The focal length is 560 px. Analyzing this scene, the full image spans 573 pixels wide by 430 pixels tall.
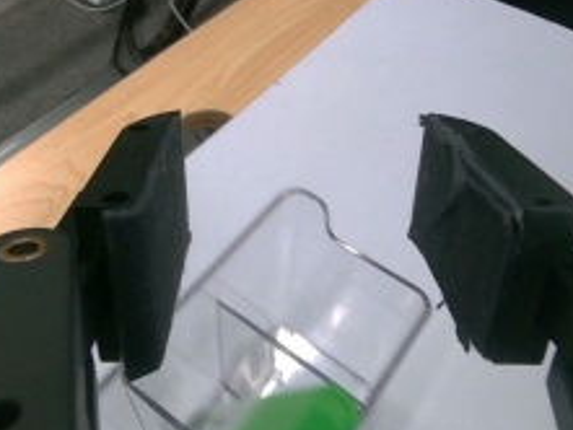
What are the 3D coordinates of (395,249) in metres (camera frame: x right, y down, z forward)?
(0.058, 0.019, 0.306)

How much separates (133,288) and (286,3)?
0.44 meters

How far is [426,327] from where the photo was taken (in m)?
0.28

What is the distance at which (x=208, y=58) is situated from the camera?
431 millimetres

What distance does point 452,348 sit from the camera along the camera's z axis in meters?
0.27

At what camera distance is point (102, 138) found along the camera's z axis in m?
0.37

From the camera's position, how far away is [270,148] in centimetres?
34.9

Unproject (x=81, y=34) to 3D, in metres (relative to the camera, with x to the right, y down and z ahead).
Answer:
(-0.553, -0.486, 1.490)

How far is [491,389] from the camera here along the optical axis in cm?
26.1

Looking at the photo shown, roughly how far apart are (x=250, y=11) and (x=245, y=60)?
0.219ft

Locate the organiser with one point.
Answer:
(286, 330)

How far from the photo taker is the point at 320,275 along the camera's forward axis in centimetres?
22.8

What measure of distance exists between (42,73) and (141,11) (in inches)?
13.89

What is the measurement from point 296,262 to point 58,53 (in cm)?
142.2

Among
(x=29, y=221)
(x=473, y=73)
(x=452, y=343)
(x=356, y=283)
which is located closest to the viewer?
(x=356, y=283)

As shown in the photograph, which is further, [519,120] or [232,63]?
[232,63]

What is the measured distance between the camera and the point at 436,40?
427 mm

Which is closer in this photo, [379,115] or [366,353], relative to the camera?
[366,353]
